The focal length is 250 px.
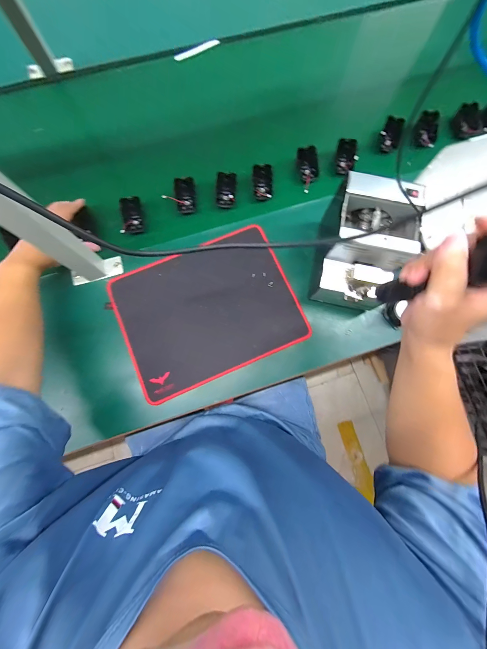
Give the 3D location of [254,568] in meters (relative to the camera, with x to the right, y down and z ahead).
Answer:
(0.009, 0.197, 0.202)

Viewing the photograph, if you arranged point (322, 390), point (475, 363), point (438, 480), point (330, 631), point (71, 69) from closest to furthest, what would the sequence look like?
1. point (330, 631)
2. point (438, 480)
3. point (71, 69)
4. point (475, 363)
5. point (322, 390)

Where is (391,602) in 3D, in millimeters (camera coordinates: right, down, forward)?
(111, 209, 188)

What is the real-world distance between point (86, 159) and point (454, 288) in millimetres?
781

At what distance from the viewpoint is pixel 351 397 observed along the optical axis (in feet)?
3.763

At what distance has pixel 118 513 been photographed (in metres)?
0.266

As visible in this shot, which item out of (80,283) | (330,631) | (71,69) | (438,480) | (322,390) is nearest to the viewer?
(330,631)

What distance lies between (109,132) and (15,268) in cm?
47.8

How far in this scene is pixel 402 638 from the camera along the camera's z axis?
169 mm

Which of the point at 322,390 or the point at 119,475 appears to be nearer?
the point at 119,475

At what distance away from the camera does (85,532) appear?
23.1 centimetres

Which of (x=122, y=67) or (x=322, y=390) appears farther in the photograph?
(x=322, y=390)

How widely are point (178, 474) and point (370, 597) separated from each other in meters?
0.217

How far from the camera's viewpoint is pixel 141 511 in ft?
0.880

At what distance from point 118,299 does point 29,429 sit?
264mm

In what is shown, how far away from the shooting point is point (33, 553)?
0.204 m

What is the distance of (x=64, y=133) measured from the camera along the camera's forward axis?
0.600 metres

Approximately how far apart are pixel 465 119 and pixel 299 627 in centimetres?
93.0

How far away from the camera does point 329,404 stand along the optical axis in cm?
116.8

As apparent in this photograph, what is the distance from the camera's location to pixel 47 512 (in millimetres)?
239

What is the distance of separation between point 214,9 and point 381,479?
1.209 meters

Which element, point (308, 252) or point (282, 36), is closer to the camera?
point (308, 252)

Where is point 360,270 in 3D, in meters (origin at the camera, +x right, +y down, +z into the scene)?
(0.196, -0.091, 0.418)
